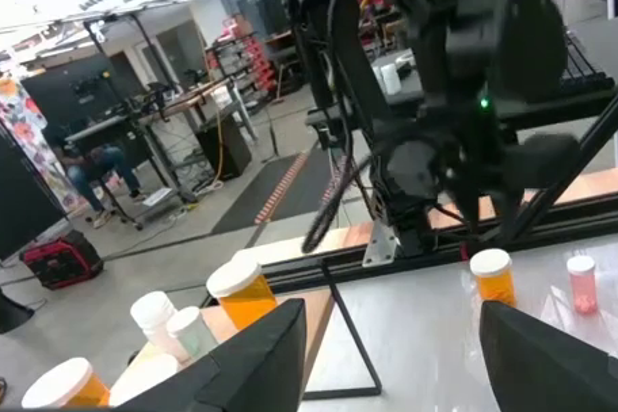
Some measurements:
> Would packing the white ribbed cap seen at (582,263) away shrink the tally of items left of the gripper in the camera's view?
no
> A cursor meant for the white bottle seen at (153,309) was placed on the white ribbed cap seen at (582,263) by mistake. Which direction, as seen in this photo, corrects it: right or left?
left
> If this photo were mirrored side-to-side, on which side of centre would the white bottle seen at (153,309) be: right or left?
right
